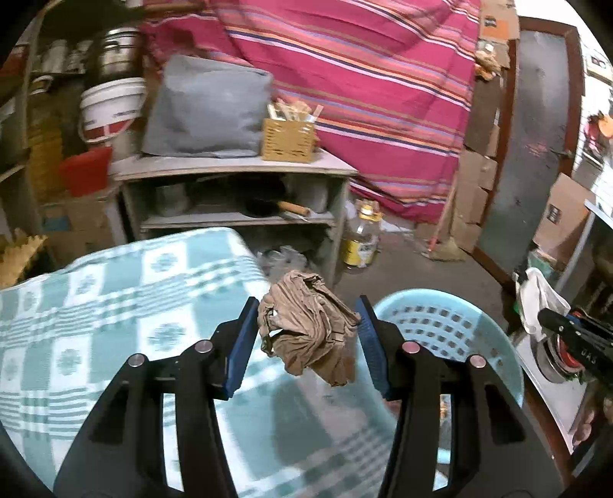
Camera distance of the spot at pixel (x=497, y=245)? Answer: approx. 1212 millimetres
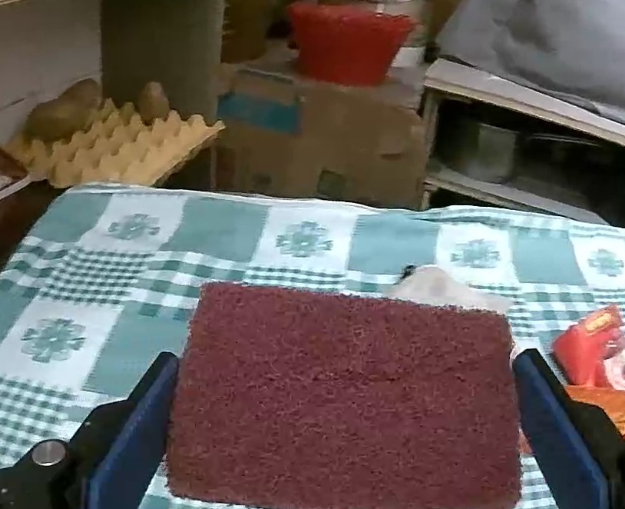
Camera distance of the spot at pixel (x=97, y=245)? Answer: approx. 385 millimetres
